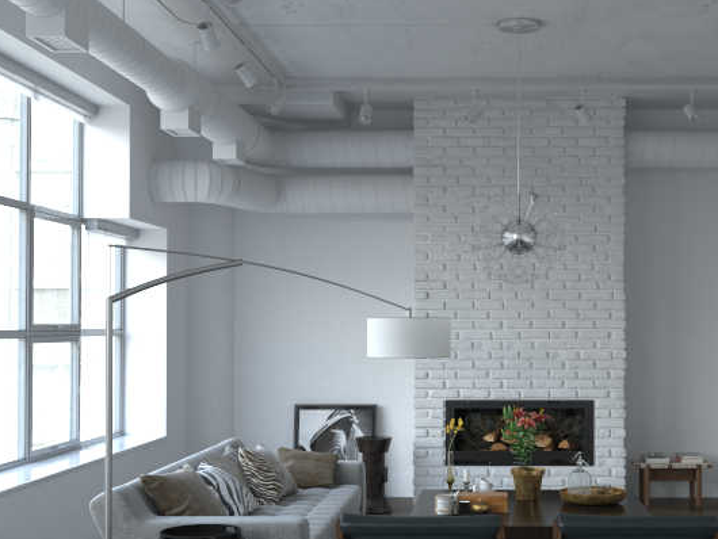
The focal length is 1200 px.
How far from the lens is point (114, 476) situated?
808 cm

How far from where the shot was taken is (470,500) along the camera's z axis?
649cm

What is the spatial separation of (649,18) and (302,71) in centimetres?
269

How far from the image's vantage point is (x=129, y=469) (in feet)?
27.5

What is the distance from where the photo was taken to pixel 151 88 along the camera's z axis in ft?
22.4

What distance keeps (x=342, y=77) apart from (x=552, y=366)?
272 centimetres

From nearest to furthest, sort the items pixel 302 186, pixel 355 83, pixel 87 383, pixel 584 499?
pixel 584 499
pixel 355 83
pixel 302 186
pixel 87 383

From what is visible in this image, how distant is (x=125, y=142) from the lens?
8466mm

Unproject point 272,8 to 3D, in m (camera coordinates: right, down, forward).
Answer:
(-0.48, -1.48, 6.95)

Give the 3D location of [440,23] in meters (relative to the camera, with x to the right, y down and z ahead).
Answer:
(0.49, -1.46, 7.18)

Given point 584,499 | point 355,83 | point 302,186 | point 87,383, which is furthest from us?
point 87,383

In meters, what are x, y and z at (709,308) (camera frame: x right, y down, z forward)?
(2.90, 0.32, 9.72)

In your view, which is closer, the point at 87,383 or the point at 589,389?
the point at 589,389

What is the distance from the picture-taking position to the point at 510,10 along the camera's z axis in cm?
683

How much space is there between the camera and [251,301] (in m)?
10.2

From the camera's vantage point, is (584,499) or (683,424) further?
(683,424)

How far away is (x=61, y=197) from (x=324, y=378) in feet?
87.9

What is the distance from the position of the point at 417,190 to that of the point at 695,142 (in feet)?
7.33

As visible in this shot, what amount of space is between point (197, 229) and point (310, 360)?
142 cm

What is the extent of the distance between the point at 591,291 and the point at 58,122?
89.6 feet

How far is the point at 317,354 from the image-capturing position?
10087 millimetres

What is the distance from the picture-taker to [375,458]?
29.9 feet

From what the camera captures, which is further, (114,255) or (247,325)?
(114,255)
